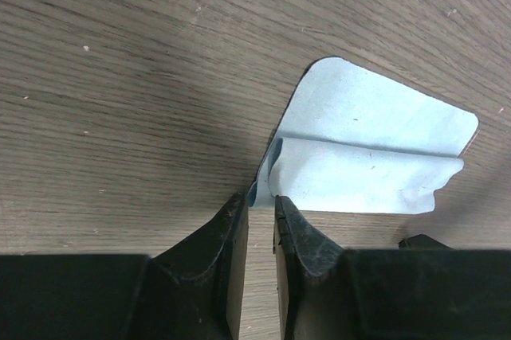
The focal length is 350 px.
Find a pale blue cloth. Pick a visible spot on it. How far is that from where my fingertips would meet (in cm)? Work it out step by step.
Where the fingertips would meet: at (258, 204), depth ≈ 14.9 cm
Pale blue cloth: at (369, 140), depth ≈ 16.5 cm
Ahead = object depth - fingertip depth = 16.5 - 14.9 = 1.6 cm
Right of the fingertips ≈ 5.3 cm
Down from the fingertips ≈ -2.9 cm
Distance = sqrt(ahead^2 + right^2 + down^2) = sqrt(1.6^2 + 5.3^2 + (-2.9)^2) = 6.2 cm
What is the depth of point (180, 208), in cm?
13.9
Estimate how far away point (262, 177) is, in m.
0.147
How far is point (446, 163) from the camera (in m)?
0.202
